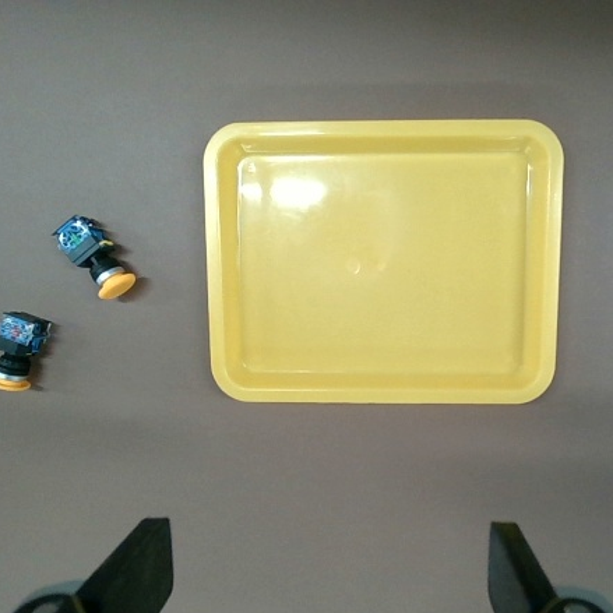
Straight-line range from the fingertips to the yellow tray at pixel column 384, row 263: 39.9 cm.
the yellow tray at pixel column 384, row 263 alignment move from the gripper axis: 2.8 cm right, 8.9 cm up.
